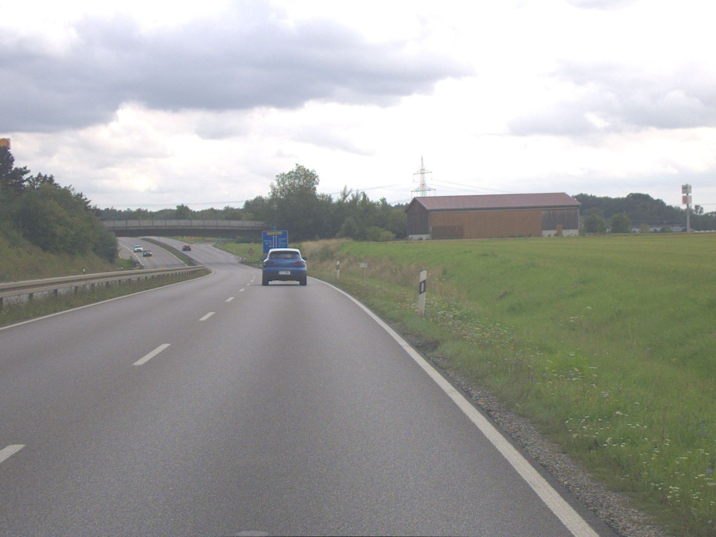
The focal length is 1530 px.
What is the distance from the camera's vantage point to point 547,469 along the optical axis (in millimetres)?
10486

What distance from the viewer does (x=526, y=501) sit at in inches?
360

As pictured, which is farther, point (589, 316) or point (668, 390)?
point (589, 316)

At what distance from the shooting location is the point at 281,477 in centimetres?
1002

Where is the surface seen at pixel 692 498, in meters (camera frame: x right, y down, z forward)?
(1.92, 1.31, 8.85)

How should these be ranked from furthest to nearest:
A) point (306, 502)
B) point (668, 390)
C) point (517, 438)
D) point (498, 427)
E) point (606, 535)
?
point (668, 390), point (498, 427), point (517, 438), point (306, 502), point (606, 535)

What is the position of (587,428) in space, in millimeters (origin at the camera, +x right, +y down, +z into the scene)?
(1850, 1286, 12401)

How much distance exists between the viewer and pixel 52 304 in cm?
3614

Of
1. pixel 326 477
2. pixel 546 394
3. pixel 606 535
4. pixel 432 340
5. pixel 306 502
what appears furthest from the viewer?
pixel 432 340

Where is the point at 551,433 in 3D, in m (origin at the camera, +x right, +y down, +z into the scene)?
(1.57, 1.33, 12.49)

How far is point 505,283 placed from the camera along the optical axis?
51.1 m

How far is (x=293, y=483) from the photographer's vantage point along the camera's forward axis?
9.75m

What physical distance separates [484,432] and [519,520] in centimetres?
388

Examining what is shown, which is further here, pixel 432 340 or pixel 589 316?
pixel 589 316

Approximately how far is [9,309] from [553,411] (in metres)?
20.4

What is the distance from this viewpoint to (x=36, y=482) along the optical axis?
388 inches

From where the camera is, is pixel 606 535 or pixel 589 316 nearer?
pixel 606 535

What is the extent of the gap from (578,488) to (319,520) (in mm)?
2107

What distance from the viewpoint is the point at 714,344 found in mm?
20699

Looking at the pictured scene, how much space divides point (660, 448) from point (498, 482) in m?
1.69

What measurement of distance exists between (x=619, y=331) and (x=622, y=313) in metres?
2.13

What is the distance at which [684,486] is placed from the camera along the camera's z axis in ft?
31.1

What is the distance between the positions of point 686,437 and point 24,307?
23762 millimetres
